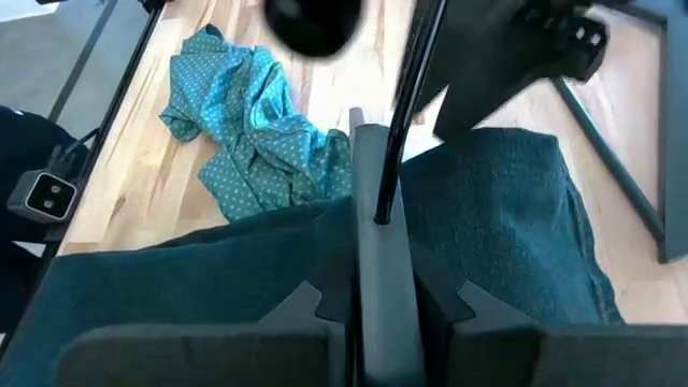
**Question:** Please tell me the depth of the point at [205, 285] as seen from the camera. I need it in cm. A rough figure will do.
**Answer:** Its depth is about 27 centimetres.

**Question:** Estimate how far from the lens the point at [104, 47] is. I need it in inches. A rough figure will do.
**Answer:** Close to 77 inches.

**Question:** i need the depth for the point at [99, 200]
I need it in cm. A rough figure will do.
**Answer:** The depth is 40 centimetres.

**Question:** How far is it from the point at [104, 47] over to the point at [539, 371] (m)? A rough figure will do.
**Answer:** Roughly 2.50 metres.

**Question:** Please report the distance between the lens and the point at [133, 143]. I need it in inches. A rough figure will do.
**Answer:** 17 inches.

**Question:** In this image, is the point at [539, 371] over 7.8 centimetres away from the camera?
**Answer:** no

